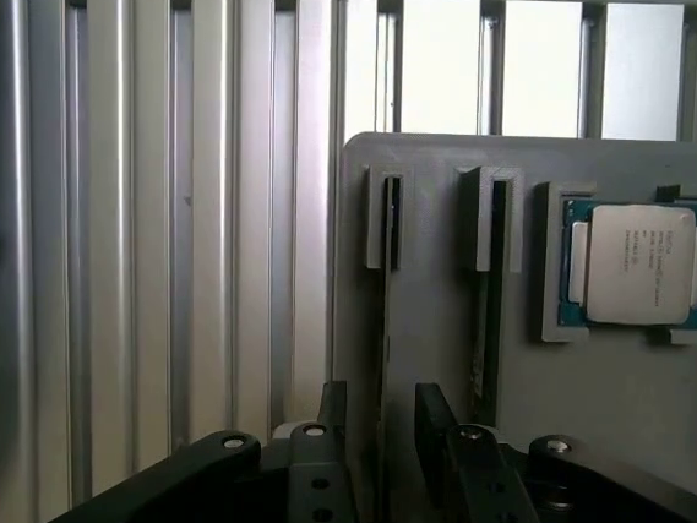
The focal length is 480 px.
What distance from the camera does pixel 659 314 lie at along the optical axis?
0.172m

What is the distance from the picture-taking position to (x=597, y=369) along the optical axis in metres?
0.186

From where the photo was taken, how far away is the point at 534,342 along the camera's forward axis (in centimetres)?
18.5

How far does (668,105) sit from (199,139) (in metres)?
0.184

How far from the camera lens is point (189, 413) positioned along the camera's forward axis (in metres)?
0.192

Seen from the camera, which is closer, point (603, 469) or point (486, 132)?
point (603, 469)

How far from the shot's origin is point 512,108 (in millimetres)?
188

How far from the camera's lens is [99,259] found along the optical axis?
187 millimetres

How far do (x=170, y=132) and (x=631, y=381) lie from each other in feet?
0.667

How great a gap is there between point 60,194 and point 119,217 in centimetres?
2.5

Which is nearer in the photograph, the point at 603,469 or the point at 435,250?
the point at 603,469

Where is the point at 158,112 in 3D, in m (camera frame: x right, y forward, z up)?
(-0.074, 0.185, 0.058)

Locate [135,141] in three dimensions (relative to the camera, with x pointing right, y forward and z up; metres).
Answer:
(-0.083, 0.186, 0.047)

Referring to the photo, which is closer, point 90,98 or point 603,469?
point 603,469

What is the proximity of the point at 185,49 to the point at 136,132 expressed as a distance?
0.038 metres

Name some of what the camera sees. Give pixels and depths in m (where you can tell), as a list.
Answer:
- slatted table (135, 271): 0.188 m
- gray holder (635, 417): 0.187 m
- processor chip (632, 263): 0.170 m
- ram (387, 330)

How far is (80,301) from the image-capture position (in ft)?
0.619

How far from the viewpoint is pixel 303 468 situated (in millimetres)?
92
